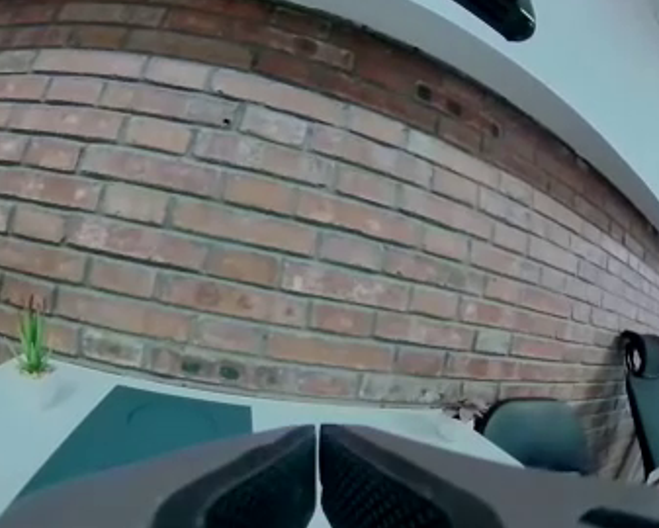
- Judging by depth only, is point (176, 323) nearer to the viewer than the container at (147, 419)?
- No.
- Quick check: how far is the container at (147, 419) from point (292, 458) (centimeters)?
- 20.1 cm.
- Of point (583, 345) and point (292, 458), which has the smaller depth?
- Point (292, 458).
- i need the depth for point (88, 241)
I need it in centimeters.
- 37.6 cm.
